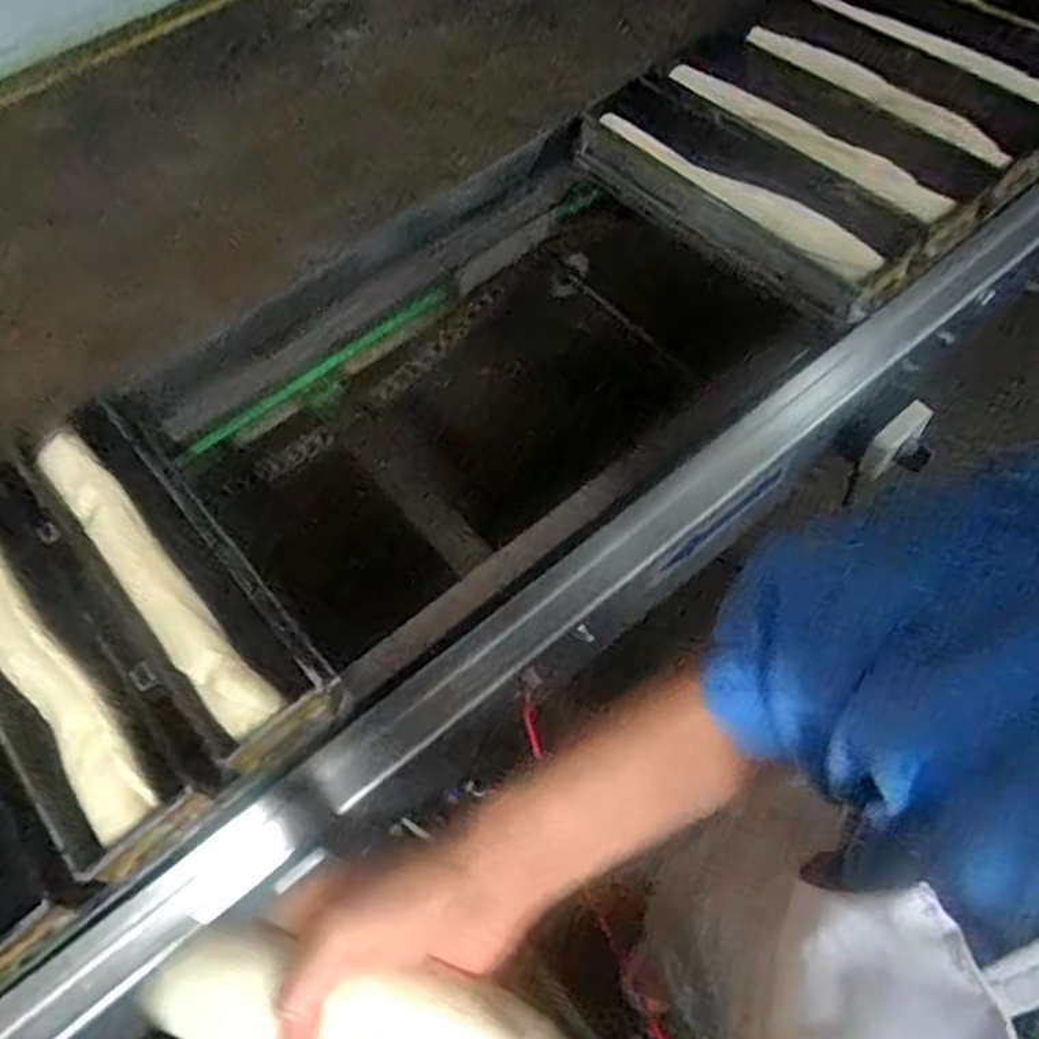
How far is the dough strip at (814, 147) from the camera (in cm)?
81.6
